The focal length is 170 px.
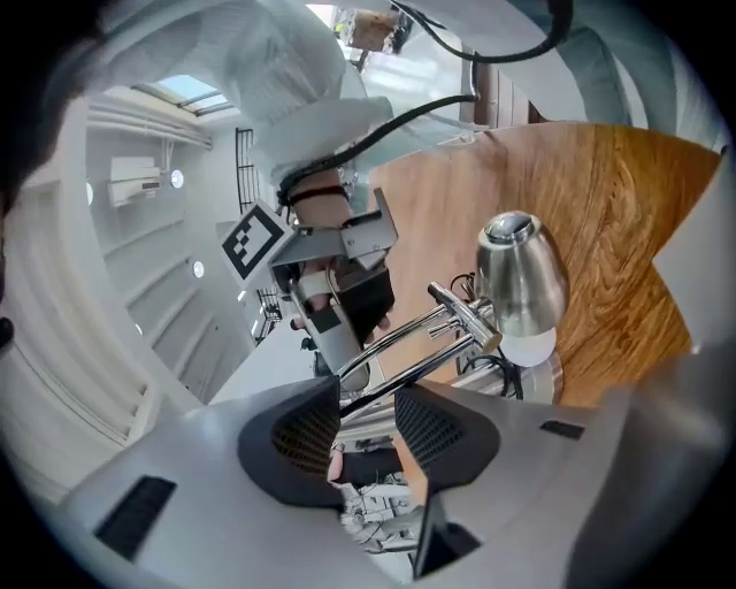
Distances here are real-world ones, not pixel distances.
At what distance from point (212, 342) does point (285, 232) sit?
9014mm

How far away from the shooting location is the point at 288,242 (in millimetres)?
122

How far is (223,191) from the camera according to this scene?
473.0 cm

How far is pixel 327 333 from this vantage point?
142 mm

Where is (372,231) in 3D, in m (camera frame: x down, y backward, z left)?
(-0.051, -0.145, -0.004)

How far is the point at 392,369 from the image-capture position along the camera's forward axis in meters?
0.681

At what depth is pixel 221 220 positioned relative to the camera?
5.206m

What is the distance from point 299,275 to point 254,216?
0.216ft

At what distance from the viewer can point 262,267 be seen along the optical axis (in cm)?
12.2

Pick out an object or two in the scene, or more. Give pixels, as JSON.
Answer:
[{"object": "dark cable", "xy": [506, 374]}]

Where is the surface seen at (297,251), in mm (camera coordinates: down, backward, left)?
(-30, -125, 54)

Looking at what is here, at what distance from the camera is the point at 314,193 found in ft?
0.462

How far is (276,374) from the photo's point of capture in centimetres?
352.6

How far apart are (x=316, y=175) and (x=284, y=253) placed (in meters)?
0.083
